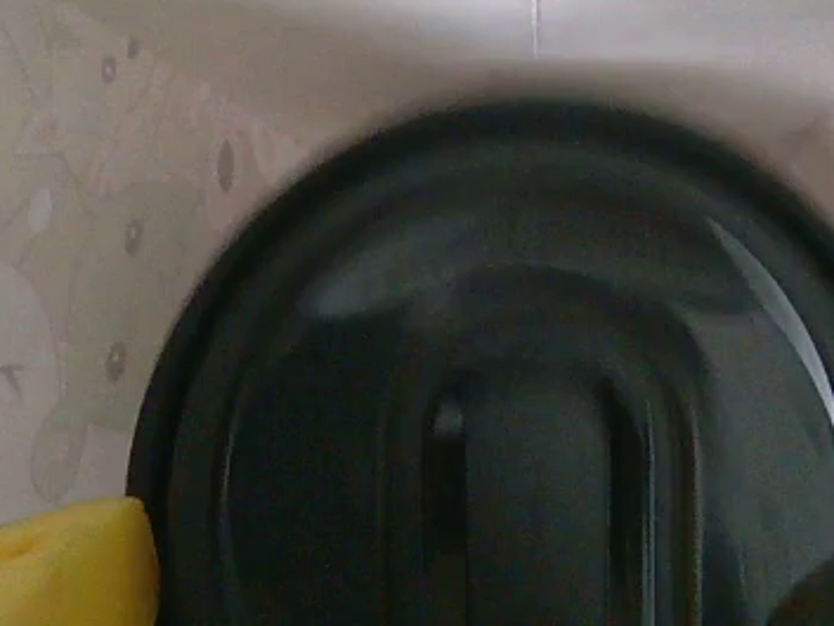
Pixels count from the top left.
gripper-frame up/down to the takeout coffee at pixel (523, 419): 0.008 metres up
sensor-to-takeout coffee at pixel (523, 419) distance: 0.098 metres
